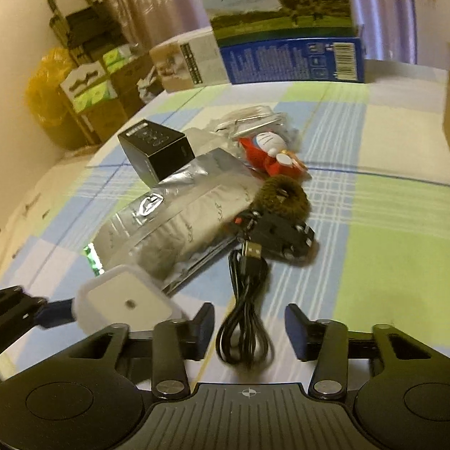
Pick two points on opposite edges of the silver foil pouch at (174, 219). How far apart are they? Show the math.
True size: about 7.8 cm
Edges: (150, 191), (209, 259)
Size in pixels = sqrt((209 - 150)^2 + (259 - 191)^2) = 90 px
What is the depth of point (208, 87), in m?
0.532
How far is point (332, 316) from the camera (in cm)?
17.8
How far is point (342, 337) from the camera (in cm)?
8.2
